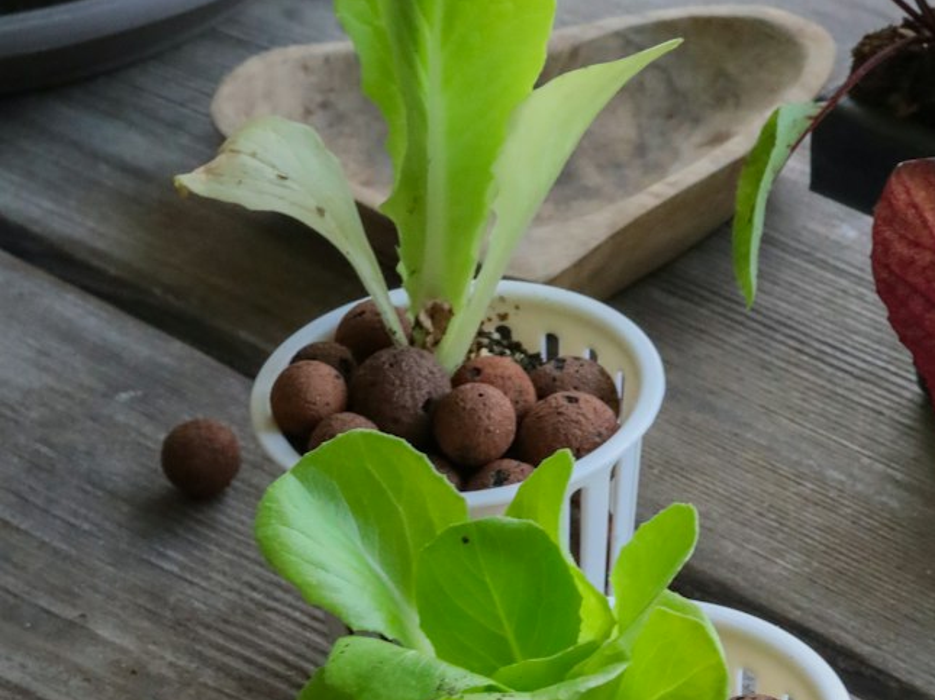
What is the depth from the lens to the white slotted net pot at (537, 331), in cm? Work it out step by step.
Opposite edges: (254, 379), (636, 517)
Actual size across the view ≈ 6.0 cm
Apparent size = √((636 − 254)² + (517 − 379)²) = 406 px
Focal length ≈ 4430 px
Distance from the camera = focal length × actual size / apparent size = 4430 × 6.0 / 406 = 65.5 cm
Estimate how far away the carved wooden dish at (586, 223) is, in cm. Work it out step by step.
Opposite edges: (213, 125), (834, 70)
Actual size across the view ≈ 10.5 cm
Apparent size = √((834 − 213)² + (125 − 70)²) = 623 px
Distance from the camera = focal length × actual size / apparent size = 4430 × 10.5 / 623 = 74.7 cm
